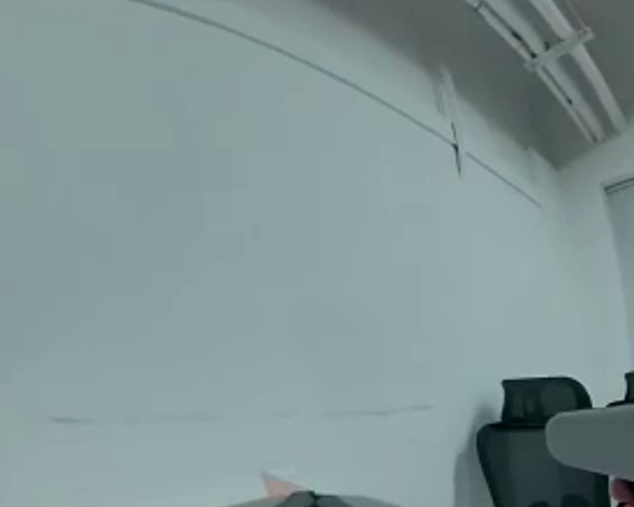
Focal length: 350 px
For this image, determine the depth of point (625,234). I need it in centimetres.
202.1 centimetres

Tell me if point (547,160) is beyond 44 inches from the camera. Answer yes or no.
yes

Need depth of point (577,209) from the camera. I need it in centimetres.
237.5 centimetres

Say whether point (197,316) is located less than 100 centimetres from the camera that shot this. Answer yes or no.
yes

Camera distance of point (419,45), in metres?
1.854 metres

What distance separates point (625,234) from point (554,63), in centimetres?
125.6 centimetres

